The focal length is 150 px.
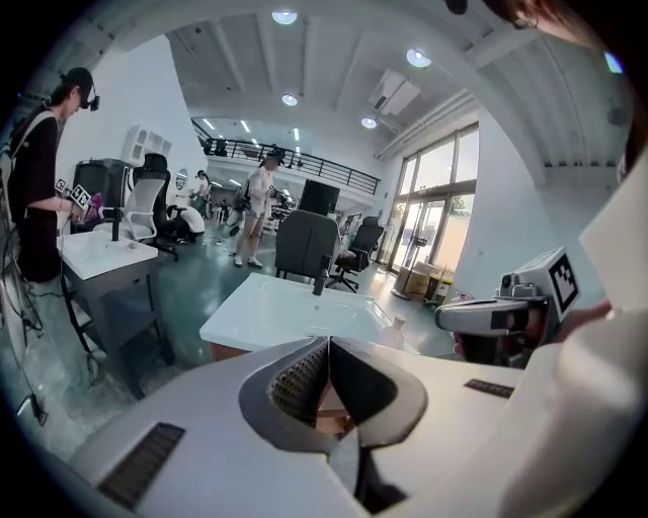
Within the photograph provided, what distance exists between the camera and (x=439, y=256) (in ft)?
9.721

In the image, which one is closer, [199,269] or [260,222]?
[199,269]

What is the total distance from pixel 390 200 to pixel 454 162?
2.488 m

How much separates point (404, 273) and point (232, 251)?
3.164 meters

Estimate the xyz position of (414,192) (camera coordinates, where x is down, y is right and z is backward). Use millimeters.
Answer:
(-2151, 2727, -3997)

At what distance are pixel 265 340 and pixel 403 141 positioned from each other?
6.303 meters

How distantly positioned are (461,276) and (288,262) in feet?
9.254

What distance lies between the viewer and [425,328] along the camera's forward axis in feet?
5.111

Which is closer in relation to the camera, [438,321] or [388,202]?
[438,321]

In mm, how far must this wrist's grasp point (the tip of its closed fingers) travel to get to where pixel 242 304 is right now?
433

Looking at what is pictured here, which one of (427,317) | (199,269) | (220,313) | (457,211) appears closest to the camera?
(220,313)

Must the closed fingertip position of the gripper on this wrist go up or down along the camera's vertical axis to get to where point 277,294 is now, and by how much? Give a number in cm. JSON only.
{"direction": "down", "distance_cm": 6.6}

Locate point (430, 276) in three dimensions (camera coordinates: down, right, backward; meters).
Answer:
(0.243, 1.996, -2.533)

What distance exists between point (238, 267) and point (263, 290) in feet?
5.290

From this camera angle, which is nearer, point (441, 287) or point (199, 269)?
point (199, 269)

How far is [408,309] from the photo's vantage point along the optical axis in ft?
6.729

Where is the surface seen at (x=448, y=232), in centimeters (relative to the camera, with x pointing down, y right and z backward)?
(-70.4, 275.2, -283.4)

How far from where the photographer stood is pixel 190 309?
0.936m

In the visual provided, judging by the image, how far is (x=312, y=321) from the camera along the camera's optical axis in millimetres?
470

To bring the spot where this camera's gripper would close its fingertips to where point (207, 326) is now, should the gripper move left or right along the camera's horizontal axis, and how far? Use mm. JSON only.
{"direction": "left", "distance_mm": 291}

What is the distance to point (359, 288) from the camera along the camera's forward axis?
2.396 m

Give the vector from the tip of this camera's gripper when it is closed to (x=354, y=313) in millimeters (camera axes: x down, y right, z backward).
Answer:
(144, 114, -478)

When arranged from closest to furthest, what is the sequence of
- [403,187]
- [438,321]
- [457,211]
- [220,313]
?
[438,321] < [220,313] < [457,211] < [403,187]

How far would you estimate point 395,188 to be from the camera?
4.907 metres

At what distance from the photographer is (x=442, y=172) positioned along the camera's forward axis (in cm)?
304.3

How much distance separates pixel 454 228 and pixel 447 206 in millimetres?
590

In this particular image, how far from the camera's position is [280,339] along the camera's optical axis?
350 mm
